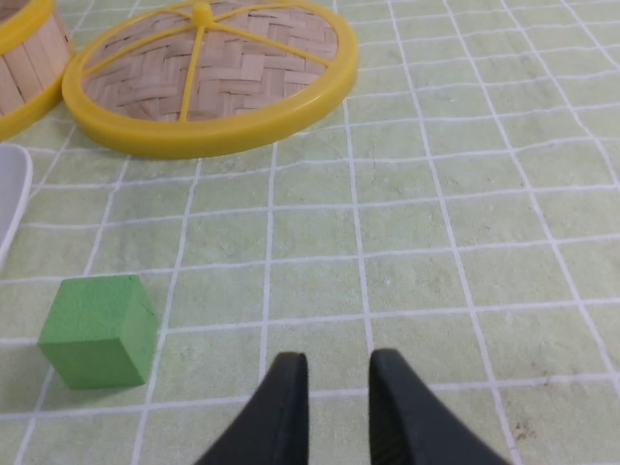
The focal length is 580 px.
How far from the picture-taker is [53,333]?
237mm

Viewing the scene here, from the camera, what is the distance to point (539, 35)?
1.532 ft

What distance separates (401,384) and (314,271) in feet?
0.662

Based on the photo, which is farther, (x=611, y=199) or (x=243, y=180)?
(x=243, y=180)

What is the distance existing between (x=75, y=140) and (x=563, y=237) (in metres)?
0.321

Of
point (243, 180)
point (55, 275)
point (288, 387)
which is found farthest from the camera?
point (243, 180)

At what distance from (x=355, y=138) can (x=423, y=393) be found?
0.997 feet

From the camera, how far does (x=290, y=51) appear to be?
1.409 feet

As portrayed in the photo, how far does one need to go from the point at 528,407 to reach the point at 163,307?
0.566 ft

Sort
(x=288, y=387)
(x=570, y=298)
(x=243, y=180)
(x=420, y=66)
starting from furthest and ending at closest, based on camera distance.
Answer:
1. (x=420, y=66)
2. (x=243, y=180)
3. (x=570, y=298)
4. (x=288, y=387)

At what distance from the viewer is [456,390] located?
240 mm

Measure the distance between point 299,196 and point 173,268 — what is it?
0.278 feet

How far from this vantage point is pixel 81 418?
0.809 ft

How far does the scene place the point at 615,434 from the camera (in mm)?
221

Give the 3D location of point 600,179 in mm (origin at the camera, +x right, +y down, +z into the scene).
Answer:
(163, -30, 331)

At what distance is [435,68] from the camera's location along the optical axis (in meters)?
0.445

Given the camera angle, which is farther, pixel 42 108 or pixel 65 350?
pixel 42 108

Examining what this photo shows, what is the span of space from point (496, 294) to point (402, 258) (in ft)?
0.162

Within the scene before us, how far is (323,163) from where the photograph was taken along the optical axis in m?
0.367

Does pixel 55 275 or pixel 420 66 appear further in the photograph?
pixel 420 66

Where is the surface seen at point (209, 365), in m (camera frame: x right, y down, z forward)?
(-0.045, 0.060, 0.261)

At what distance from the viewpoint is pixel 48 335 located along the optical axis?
237 mm

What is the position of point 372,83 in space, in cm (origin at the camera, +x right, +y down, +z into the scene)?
(4.6, -11.0, 43.7)
